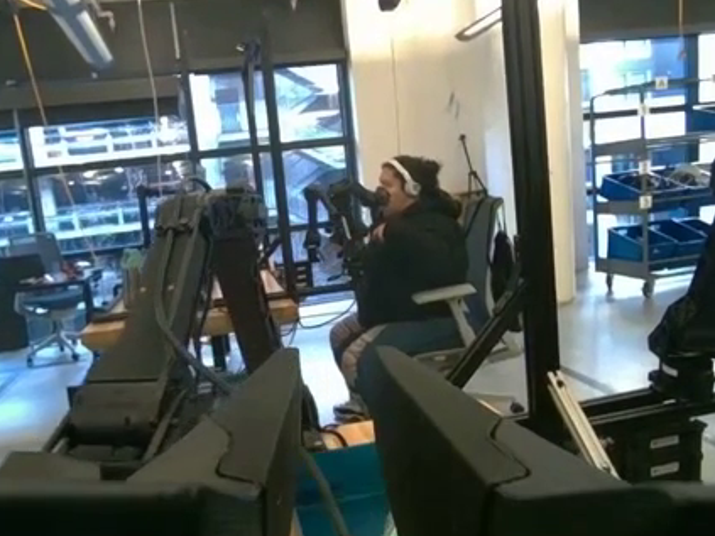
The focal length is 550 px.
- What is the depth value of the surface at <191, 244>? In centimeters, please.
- The depth is 43.9 centimeters.
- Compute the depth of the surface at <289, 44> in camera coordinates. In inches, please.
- I'd say 184.0 inches.
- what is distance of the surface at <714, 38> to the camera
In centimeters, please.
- Roughly 494.3 centimeters from the viewpoint.
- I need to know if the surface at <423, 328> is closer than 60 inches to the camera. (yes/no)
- no
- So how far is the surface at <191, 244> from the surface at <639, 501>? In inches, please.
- The distance is about 16.9 inches.
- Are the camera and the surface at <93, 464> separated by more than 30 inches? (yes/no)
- no
